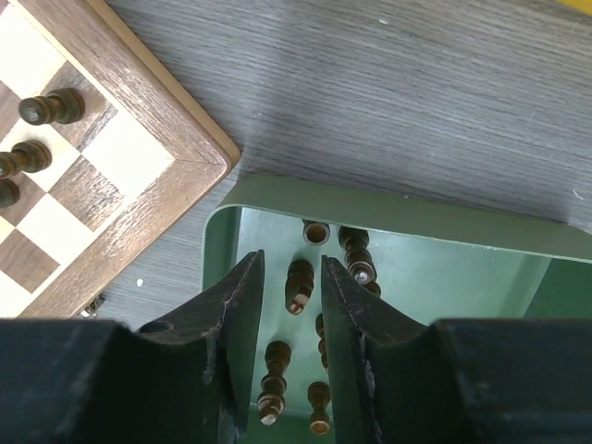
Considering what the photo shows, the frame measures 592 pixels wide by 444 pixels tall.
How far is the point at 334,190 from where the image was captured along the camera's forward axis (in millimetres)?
192

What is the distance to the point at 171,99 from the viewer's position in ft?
0.542

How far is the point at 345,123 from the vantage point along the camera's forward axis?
190mm

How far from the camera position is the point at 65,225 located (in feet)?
0.626

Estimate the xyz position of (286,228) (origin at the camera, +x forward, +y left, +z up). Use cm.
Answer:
(21.3, 0.7, -0.4)

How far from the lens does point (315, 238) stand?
18.2 cm

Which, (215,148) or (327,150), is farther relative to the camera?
(327,150)

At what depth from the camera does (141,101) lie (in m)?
0.166

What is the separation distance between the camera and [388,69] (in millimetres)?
180

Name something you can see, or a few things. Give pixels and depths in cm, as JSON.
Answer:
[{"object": "green tray", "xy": [444, 268], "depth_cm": 22.0}]

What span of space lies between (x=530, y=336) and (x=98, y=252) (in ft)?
0.685

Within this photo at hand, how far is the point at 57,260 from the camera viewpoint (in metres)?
0.199

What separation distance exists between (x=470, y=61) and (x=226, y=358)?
179mm

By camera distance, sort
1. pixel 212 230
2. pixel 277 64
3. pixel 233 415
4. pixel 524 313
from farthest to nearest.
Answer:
pixel 524 313
pixel 277 64
pixel 212 230
pixel 233 415

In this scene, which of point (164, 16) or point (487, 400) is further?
point (164, 16)

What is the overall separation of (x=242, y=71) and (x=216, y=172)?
54 millimetres

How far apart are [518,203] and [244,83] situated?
0.540 feet

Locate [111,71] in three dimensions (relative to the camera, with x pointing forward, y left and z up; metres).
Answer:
(0.161, 0.083, 0.067)
